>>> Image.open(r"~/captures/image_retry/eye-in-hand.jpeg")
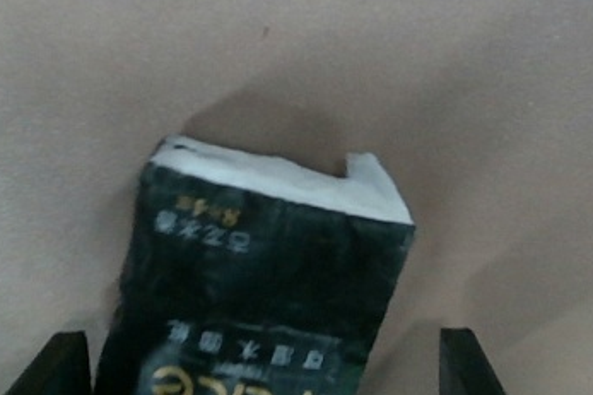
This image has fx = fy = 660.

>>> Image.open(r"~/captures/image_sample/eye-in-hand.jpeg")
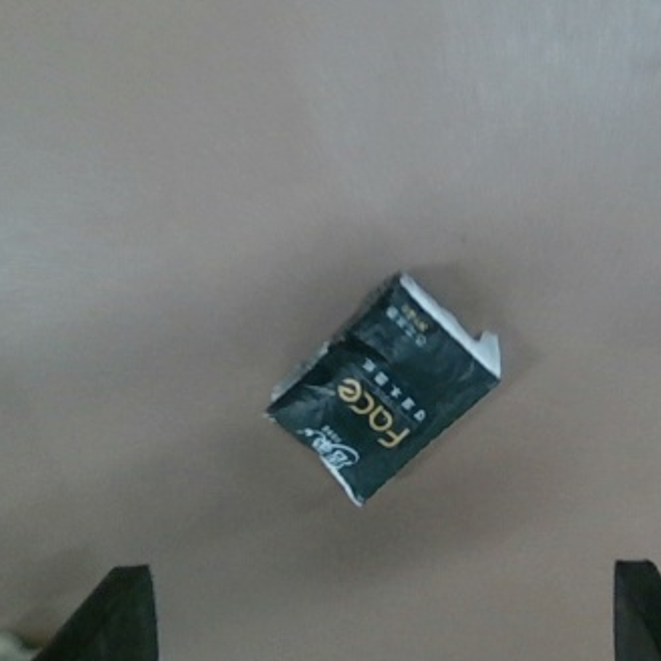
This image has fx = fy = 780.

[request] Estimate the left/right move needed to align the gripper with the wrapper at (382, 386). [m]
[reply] left by 0.008
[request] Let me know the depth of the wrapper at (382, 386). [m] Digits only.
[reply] 0.282
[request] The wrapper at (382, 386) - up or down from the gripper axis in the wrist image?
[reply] up
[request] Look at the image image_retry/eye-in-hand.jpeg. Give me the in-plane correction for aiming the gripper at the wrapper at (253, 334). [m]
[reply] left by 0.000, up by 0.020
